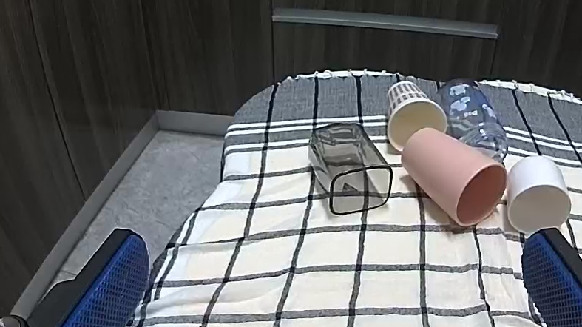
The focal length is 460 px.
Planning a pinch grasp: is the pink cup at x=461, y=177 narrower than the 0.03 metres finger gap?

No

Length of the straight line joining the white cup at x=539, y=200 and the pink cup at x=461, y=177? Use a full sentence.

From the white cup at x=539, y=200 to the pink cup at x=461, y=177 it is 0.086 metres.

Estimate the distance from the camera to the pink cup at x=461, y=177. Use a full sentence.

The distance from the camera to the pink cup at x=461, y=177 is 0.414 metres.

